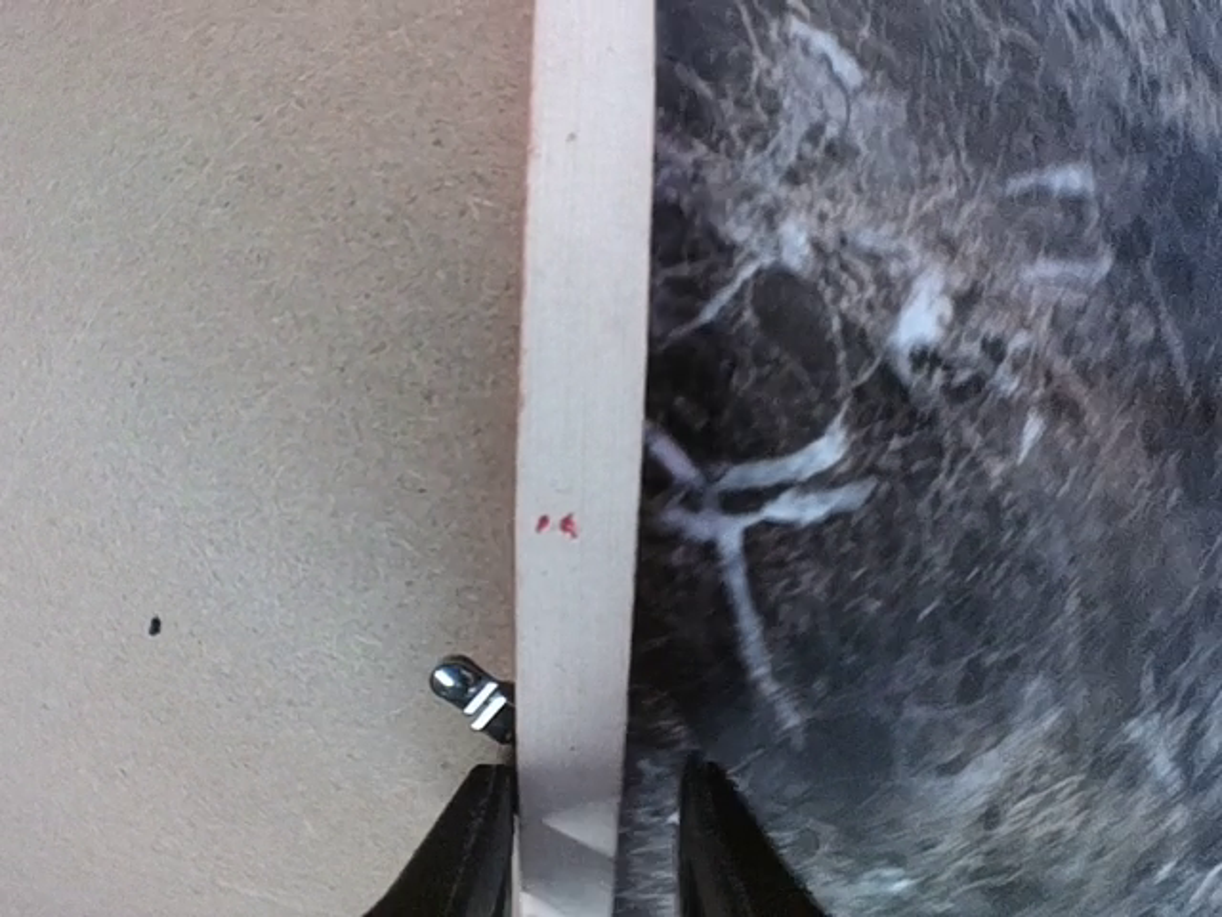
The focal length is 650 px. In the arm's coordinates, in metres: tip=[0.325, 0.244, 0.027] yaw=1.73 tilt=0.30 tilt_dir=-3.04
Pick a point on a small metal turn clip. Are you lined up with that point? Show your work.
Small metal turn clip: pixel (461, 682)
Where the gripper would land: (596, 791)
Gap right in the picture ≈ -0.020 m
Gap up in the picture ≈ 0.017 m
Picture right, in the arm's axes = (cos(yaw), sin(yaw)) = (cos(1.73), sin(1.73)) = (-0.159, 0.987)
Picture up, in the arm's axes = (-sin(yaw), cos(yaw)) = (-0.987, -0.159)
Move = gap right * picture right + gap up * picture up = -0.020 * (-0.159, 0.987) + 0.017 * (-0.987, -0.159) = (-0.014, -0.022) m
Goal = tip + move = (0.325, 0.244) + (-0.014, -0.022) = (0.311, 0.222) m
Distance to move = sqrt((-0.014)^2 + (-0.022)^2) = 0.026 m
Lined up (within 0.02 m)? 0.026 >= 0.02, so no
